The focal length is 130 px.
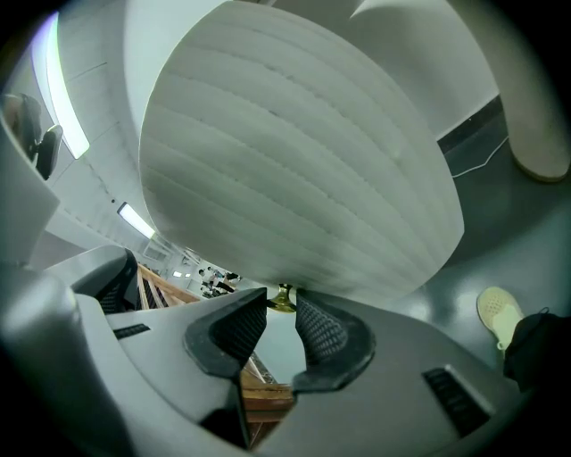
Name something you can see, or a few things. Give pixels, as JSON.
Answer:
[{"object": "small brass knob", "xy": [282, 302]}]

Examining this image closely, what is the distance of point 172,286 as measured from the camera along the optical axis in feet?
5.888
